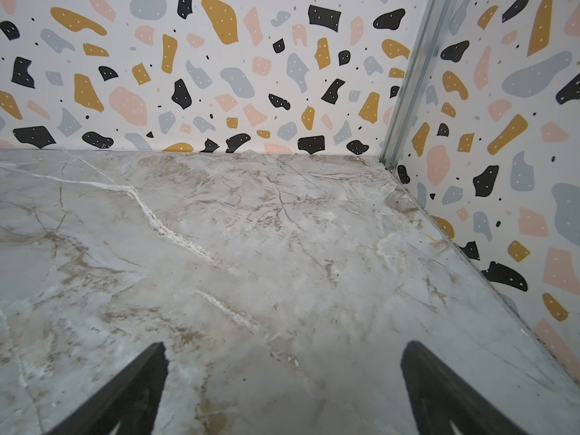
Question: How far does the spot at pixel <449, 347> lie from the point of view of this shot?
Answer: 20.8 cm

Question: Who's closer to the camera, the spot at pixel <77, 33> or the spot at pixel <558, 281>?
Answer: The spot at pixel <558, 281>

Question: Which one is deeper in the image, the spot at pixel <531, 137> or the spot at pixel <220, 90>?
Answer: The spot at pixel <220, 90>

